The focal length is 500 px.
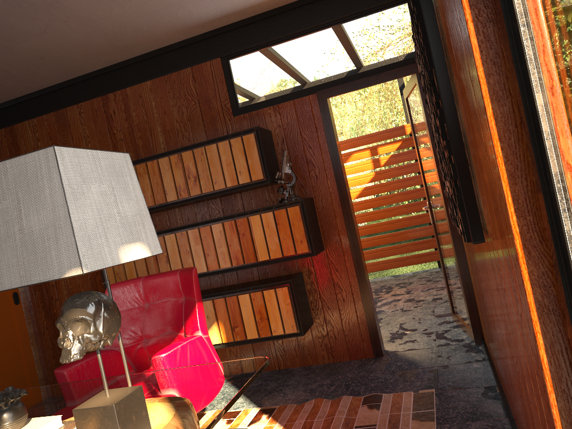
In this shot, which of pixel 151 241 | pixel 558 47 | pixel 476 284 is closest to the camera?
pixel 558 47

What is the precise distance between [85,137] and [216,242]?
1.55 m

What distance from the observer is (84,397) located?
5.86 ft

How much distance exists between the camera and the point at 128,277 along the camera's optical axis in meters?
3.65

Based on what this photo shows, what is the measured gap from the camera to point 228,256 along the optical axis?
3424mm

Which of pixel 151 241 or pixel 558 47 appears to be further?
pixel 151 241

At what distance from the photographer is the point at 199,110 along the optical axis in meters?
3.76

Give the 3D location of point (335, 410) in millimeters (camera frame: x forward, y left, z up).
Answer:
(2727, -272, -1078)

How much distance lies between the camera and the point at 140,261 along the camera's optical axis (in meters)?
3.62

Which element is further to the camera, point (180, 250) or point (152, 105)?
point (152, 105)

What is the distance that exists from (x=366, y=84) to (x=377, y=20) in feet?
1.44

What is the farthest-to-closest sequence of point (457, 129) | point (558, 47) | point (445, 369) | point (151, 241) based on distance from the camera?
point (445, 369)
point (457, 129)
point (151, 241)
point (558, 47)

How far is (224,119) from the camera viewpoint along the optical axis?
3713 mm

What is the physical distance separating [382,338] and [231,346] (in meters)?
1.24

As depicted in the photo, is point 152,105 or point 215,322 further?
point 152,105

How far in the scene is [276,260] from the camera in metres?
3.36

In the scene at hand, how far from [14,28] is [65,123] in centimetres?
118

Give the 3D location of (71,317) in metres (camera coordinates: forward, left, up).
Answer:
(1.14, 0.49, -0.24)

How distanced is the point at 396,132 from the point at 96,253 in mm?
5889

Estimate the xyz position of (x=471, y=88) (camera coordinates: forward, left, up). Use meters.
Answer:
(1.16, -0.44, 0.30)

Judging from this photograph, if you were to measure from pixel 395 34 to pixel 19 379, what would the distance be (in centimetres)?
398

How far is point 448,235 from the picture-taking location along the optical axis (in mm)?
3528

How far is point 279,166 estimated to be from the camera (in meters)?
3.62
